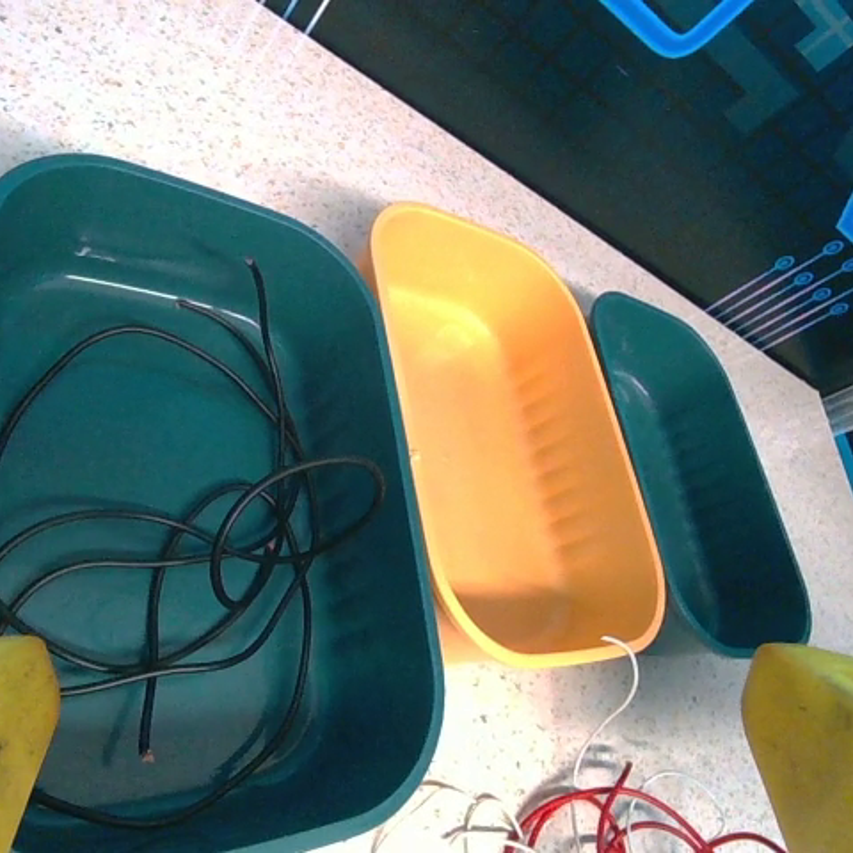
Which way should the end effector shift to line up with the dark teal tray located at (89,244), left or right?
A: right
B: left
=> B
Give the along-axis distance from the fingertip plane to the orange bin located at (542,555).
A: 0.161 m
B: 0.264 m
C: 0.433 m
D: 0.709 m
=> B
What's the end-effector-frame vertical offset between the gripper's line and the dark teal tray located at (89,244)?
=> 0.009 m up
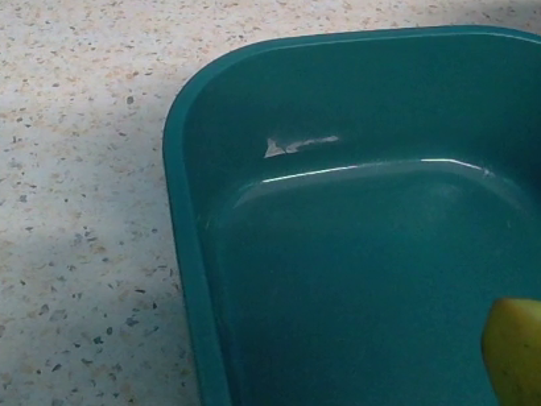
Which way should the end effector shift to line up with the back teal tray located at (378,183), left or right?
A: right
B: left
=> A
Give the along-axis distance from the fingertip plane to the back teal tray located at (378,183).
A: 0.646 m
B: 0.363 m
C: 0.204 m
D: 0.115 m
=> D
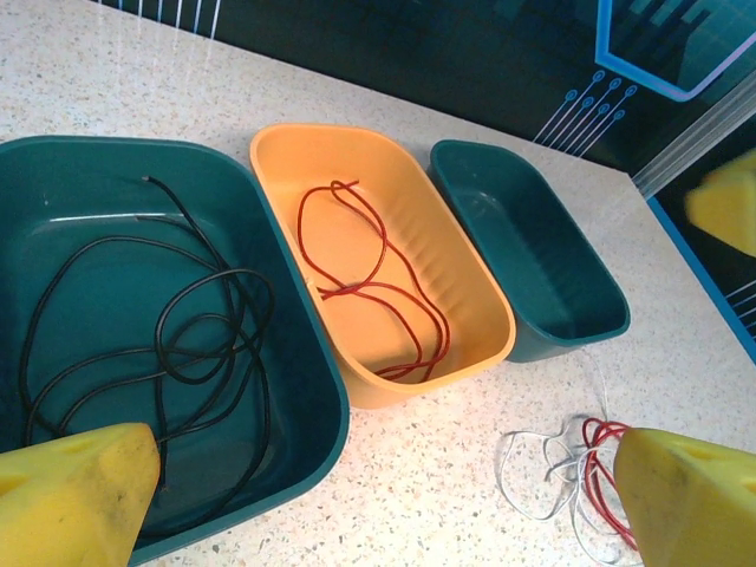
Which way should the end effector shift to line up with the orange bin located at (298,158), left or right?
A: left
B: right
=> A
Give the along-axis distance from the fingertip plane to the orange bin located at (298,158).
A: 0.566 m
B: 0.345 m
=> B
